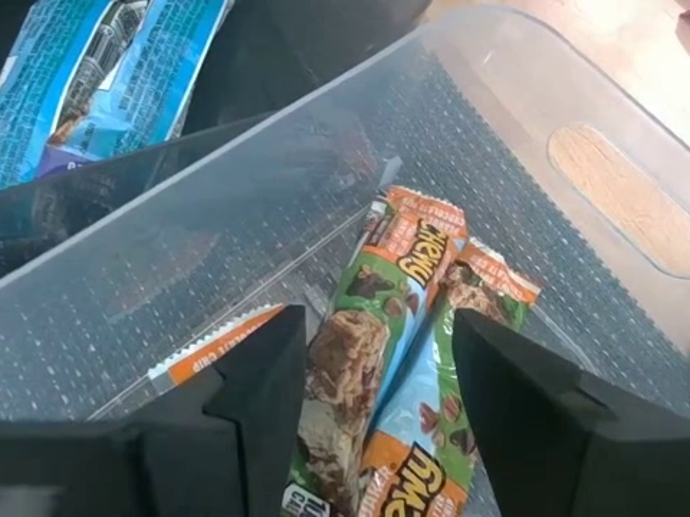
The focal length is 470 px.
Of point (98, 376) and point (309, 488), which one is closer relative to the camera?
point (309, 488)

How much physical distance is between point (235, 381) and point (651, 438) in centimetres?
5.4

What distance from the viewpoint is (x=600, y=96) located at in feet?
0.810

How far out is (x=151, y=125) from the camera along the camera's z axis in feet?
0.508

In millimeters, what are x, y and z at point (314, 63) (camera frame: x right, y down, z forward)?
(-14, -87, 208)

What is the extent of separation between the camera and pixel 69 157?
0.145m

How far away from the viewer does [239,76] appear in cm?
19.9

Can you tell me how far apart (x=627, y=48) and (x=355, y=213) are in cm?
20.5

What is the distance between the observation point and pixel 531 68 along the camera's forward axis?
244 mm

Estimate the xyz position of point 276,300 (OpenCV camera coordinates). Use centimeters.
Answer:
(-2.5, 1.5, 16.8)

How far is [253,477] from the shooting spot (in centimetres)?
6.7

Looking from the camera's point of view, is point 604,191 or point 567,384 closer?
point 567,384

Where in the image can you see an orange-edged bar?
(224, 345)

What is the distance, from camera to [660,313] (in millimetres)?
200

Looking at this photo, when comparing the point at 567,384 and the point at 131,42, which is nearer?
the point at 567,384

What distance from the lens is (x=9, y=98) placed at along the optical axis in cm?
14.8

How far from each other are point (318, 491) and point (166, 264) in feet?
0.303

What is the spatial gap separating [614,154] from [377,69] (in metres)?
0.126
